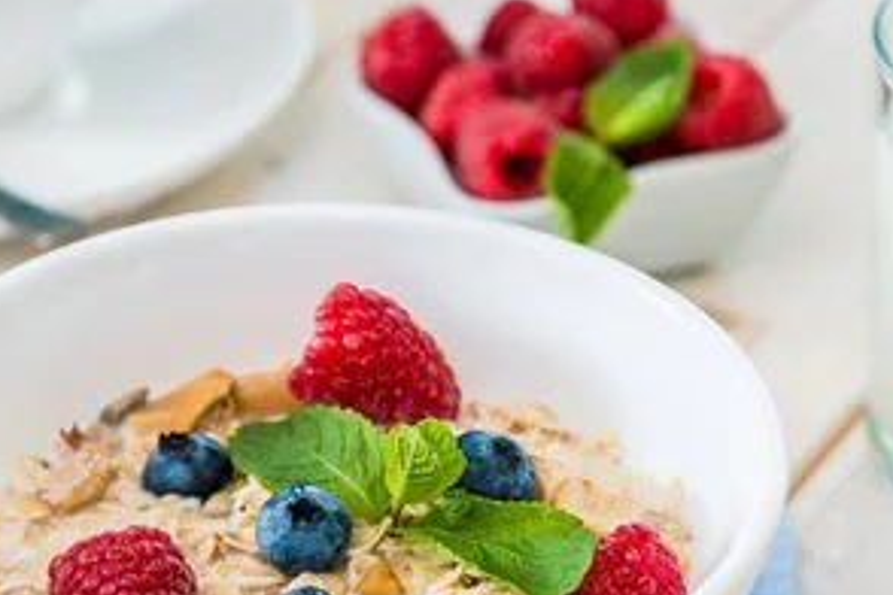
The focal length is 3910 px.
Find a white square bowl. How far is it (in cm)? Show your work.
Location: (636, 229)
Opposite edges: (381, 159), (757, 214)
Size in the image = sqrt((757 - 381)^2 + (214 - 159)^2) = 380 px
True size ≈ 7.6 cm
Depth = focal length * true size / size in the image = 3910 * 7.6 / 380 = 78.2 cm
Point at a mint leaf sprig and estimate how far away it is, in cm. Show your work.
Location: (417, 484)
Opposite edges: (241, 426), (587, 569)
Size in the image = sqrt((587 - 241)^2 + (569 - 426)^2) = 374 px
True size ≈ 5.9 cm
Depth = focal length * true size / size in the image = 3910 * 5.9 / 374 = 61.7 cm
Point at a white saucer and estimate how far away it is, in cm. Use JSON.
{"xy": [92, 125], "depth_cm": 82.8}
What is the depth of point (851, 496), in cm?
73.0
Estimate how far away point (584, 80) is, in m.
0.796
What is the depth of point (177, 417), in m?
0.664
